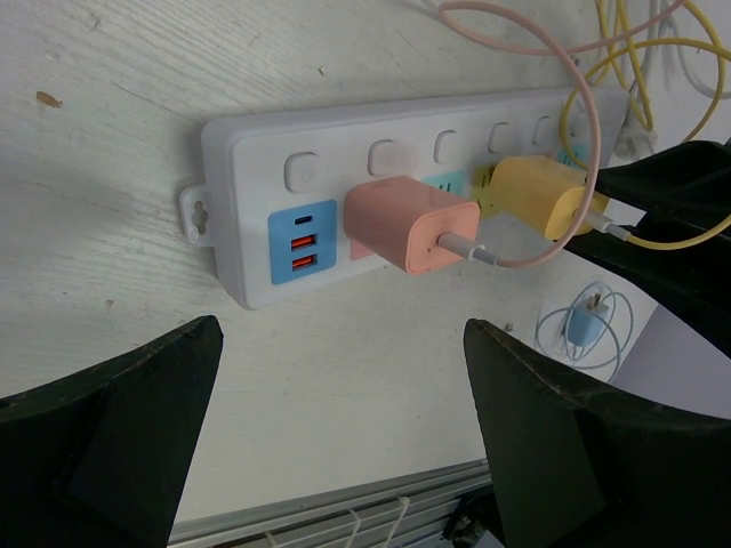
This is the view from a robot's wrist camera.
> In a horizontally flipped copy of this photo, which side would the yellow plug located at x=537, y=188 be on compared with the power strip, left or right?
left
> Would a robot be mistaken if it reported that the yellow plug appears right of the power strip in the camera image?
no
